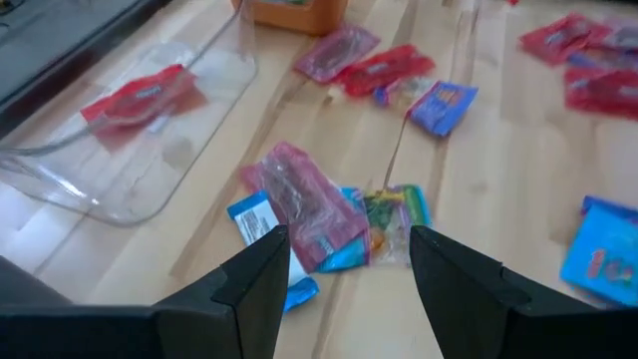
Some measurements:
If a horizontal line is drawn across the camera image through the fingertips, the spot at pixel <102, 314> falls below it.
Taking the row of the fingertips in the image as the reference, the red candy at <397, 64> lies above it.
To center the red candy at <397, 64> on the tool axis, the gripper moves 7.4 cm to the right and 5.7 cm up.
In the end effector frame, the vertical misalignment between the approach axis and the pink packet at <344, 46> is 7.7 cm up.
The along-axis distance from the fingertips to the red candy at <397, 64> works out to 29.0 cm.
